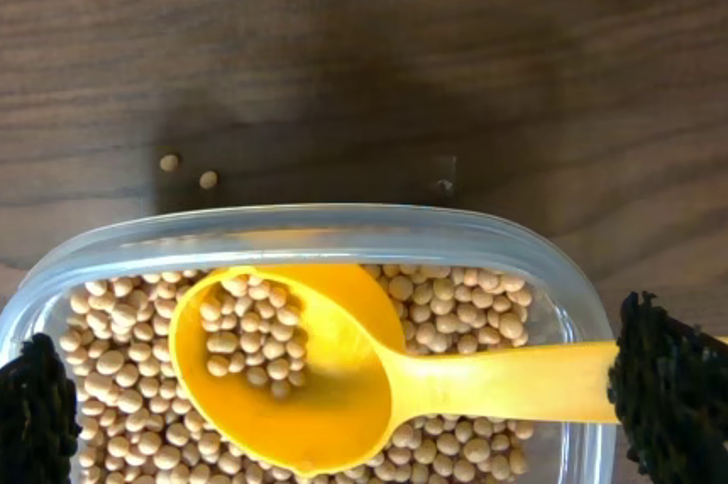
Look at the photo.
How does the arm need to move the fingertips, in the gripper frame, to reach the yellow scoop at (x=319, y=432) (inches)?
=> left 0.1 inches, down 2.6 inches and forward 1.8 inches
